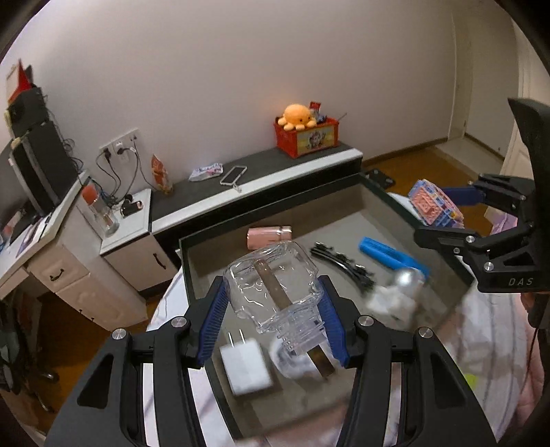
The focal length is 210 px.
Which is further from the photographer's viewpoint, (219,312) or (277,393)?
(277,393)

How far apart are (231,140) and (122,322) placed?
1200 millimetres

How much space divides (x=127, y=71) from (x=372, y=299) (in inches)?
47.57

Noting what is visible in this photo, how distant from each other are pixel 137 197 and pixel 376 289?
118.9 cm

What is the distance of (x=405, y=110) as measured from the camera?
1477mm

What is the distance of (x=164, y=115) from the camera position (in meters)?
0.869

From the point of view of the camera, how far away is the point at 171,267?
3.252ft

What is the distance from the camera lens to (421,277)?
175 millimetres

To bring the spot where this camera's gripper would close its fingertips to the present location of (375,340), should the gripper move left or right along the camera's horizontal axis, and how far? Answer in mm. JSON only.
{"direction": "right", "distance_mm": 39}

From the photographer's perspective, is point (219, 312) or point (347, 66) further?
point (347, 66)

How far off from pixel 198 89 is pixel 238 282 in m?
1.087

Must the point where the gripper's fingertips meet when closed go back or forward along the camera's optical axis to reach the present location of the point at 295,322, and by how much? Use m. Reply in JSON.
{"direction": "back", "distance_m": 0.029}

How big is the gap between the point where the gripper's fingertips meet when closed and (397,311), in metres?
0.131

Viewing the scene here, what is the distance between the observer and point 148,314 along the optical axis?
977 millimetres

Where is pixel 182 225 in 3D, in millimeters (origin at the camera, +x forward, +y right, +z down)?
(892, -390, -6)

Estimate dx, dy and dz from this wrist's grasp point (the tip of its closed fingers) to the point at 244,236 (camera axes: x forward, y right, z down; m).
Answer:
(0.150, -0.033, -0.022)

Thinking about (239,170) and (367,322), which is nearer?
(367,322)

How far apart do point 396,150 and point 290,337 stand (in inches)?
88.81

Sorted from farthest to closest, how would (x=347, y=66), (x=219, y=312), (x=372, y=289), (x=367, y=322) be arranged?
(x=347, y=66) > (x=372, y=289) > (x=219, y=312) > (x=367, y=322)

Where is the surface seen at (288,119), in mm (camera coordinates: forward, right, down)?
(1006, 100, -560)

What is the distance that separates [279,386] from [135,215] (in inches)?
39.63

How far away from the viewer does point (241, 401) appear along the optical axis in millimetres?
153

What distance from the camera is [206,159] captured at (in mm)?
1126

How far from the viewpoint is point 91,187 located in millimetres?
672

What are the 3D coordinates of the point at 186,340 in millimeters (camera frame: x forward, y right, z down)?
(69, -32, 45)

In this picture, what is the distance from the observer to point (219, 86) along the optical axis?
2.940 ft

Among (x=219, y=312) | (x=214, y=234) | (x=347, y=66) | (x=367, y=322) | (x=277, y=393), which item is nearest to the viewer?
(x=367, y=322)
